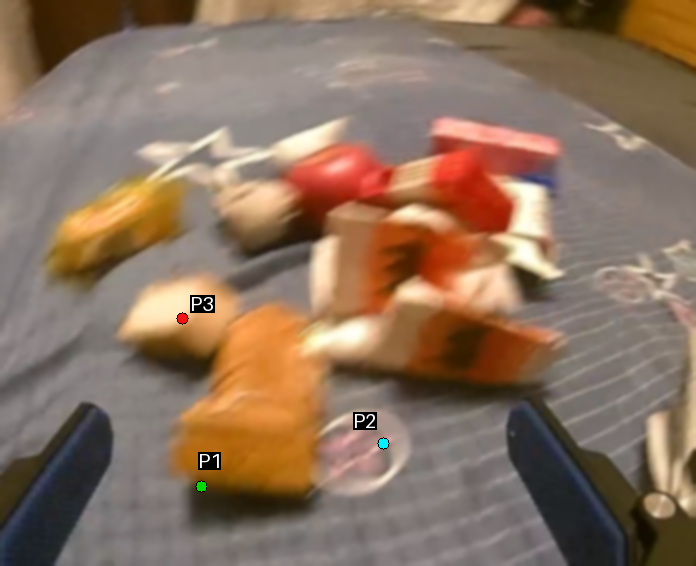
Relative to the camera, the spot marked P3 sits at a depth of 21.9 centimeters.
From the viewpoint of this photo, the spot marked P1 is 18.0 centimeters away.
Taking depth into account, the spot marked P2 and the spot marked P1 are 8.1 centimeters apart.
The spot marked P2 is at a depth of 20.4 centimeters.
